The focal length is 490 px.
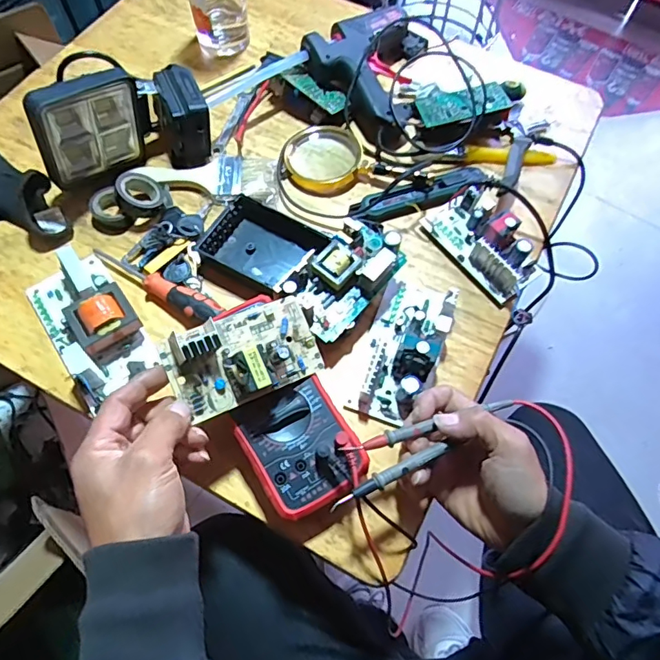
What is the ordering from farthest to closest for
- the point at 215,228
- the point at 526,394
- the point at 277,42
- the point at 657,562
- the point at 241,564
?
the point at 526,394 → the point at 277,42 → the point at 215,228 → the point at 241,564 → the point at 657,562

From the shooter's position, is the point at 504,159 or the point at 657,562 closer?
the point at 657,562

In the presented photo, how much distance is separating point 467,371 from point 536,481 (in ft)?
0.46

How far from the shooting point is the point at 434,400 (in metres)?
0.40

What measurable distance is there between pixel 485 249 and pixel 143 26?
55.8 centimetres

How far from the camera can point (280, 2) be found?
0.70 m

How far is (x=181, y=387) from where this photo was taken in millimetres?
378

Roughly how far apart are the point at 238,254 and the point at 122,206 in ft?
0.44

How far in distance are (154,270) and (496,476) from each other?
37.2cm

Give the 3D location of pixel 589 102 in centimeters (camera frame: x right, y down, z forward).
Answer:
(33.0, -29.0, 62.7)

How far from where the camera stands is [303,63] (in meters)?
0.60

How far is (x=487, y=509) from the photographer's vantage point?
383 millimetres

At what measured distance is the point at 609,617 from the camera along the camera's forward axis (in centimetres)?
33.5

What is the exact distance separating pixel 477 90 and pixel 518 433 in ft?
1.31

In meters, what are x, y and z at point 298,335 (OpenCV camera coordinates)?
(-0.027, 0.005, 0.424)

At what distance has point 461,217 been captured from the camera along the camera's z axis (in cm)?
54.2

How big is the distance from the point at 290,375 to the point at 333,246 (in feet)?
0.46

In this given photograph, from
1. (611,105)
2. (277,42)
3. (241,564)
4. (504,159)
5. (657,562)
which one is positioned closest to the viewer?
(657,562)

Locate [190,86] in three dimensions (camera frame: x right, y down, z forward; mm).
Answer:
(-150, -262, 530)

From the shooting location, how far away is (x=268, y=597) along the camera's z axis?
0.46 meters

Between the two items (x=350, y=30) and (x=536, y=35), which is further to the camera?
(x=536, y=35)

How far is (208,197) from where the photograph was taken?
549 mm
